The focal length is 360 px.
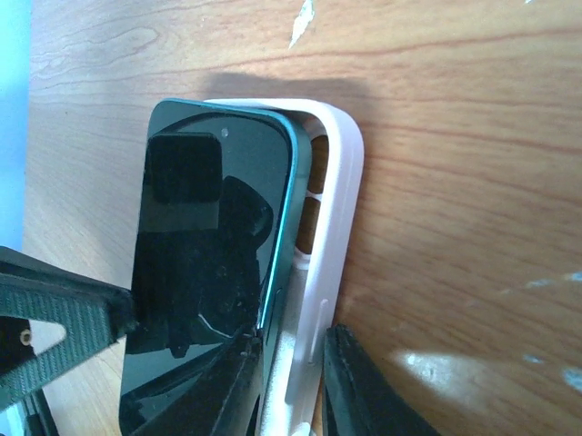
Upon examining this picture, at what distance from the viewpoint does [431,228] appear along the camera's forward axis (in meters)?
0.080

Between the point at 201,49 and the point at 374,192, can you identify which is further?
the point at 201,49

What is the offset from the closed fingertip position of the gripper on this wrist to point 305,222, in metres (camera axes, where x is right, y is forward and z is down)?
(0.003, 0.006, -0.031)

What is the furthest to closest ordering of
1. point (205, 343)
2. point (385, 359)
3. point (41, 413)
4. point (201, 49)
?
point (41, 413) → point (201, 49) → point (205, 343) → point (385, 359)

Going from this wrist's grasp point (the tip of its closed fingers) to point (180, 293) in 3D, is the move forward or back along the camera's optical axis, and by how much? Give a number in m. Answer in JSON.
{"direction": "forward", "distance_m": 0.023}

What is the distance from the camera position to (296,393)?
0.092 metres

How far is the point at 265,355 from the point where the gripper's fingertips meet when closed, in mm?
10

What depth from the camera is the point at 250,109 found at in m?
0.099

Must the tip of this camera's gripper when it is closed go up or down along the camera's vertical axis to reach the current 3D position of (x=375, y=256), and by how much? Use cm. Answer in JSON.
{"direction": "up", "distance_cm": 2.2}

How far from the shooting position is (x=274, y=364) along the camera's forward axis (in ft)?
0.337

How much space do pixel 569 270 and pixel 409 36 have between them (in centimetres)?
6.0

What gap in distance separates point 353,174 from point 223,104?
0.155 ft

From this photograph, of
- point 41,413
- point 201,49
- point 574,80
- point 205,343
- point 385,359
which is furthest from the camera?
point 41,413

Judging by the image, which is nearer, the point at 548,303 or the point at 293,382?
the point at 548,303

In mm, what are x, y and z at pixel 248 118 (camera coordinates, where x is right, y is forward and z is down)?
(-12, 98, -27)

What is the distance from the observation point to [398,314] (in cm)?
8.5

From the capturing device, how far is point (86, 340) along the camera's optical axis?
116 millimetres

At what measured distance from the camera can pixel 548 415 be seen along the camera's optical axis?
0.065m

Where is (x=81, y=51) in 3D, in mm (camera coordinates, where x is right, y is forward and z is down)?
(-153, 257, -121)

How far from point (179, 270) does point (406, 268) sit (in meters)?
0.073

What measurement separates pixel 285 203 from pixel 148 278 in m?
0.069

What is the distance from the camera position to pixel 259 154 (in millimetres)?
96

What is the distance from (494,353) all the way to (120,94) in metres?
0.218

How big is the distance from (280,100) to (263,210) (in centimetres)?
3.0

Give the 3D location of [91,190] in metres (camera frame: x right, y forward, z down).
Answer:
(-0.138, 0.244, -0.018)

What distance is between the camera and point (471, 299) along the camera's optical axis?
7.4cm

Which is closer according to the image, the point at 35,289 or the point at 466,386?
the point at 466,386
